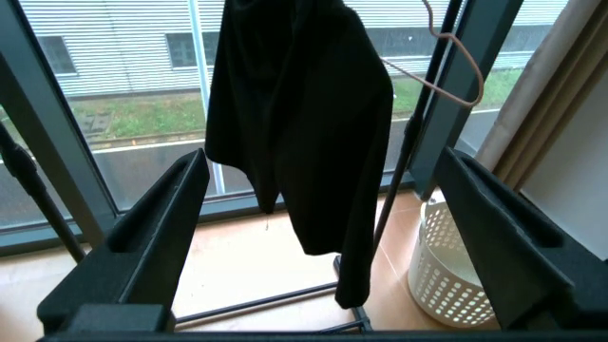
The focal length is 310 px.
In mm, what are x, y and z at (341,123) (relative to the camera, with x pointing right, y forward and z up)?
(62, 477, 75)

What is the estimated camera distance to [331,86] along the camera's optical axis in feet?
1.526

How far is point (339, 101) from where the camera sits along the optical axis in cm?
46.5

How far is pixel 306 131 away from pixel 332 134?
58mm

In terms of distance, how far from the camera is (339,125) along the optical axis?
1.573 feet

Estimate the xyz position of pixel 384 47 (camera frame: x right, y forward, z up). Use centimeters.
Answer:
(32.4, 119.4, 48.5)

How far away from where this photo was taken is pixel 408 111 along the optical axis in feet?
4.503

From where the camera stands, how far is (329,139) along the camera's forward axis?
1.636ft

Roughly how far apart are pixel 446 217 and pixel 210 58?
1.105 meters

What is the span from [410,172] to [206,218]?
3.756ft

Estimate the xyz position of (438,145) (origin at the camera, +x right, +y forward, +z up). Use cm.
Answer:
(68.6, 153.0, 13.1)

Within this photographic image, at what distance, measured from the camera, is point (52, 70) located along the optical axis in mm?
1085

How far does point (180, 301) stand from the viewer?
126.5cm

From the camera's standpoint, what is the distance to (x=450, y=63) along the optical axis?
1326 millimetres

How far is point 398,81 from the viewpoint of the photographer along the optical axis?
1277 millimetres
